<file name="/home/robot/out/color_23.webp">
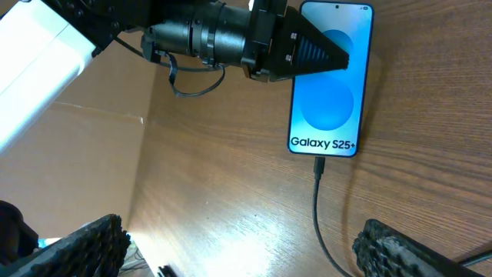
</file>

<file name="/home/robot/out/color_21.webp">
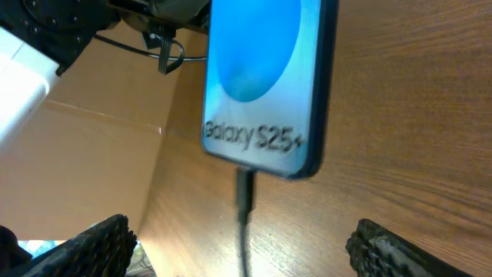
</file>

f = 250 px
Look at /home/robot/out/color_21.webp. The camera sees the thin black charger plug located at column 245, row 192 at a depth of 11.6cm.
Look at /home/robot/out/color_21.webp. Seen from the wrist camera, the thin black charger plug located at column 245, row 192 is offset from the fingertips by 0.1cm right.
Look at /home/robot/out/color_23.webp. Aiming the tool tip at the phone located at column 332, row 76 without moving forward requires 9.1cm right and 2.2cm up.
